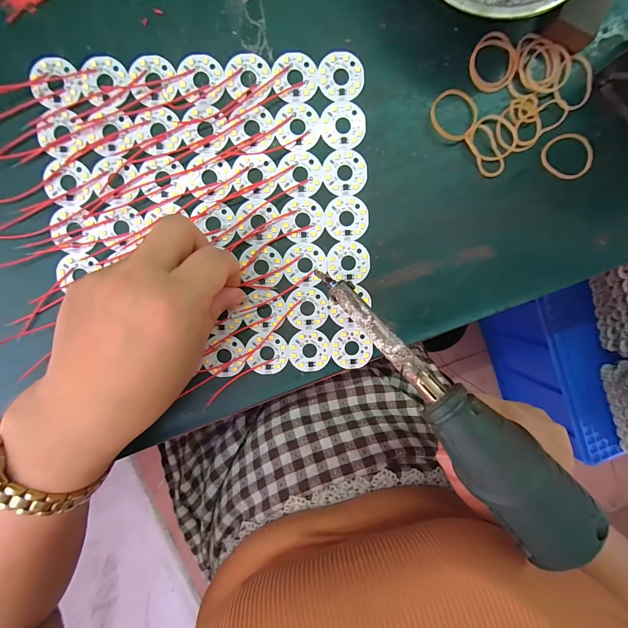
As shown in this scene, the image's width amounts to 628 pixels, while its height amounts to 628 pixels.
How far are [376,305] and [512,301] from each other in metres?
0.10

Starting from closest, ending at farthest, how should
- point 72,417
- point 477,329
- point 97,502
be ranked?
point 72,417, point 97,502, point 477,329

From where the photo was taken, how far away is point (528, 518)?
0.14 meters

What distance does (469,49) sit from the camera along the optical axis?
21.1 centimetres

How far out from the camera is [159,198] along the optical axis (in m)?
0.21

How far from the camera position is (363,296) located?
226 millimetres

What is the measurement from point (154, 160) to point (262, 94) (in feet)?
0.28

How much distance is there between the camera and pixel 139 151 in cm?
20.8

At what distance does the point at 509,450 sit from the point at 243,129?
0.24m

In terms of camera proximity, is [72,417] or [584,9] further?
[584,9]

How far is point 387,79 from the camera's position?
0.21m

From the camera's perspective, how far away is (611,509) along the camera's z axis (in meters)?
1.09

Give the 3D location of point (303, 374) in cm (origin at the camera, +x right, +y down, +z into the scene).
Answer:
(-0.8, 4.5, 22.9)

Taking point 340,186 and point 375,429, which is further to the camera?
point 375,429

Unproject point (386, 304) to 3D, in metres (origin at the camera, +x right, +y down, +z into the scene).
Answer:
(0.053, -0.007, 0.229)

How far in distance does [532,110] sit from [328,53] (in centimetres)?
14.5

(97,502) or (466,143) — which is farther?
(97,502)

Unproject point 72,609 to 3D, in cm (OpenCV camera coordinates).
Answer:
(-46.3, 56.6, 59.9)

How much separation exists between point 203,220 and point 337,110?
11.7 centimetres

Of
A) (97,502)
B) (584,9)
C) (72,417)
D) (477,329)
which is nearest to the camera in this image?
(72,417)

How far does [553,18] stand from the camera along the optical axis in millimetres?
203

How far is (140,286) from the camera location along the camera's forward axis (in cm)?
14.5

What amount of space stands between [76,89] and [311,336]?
222 millimetres
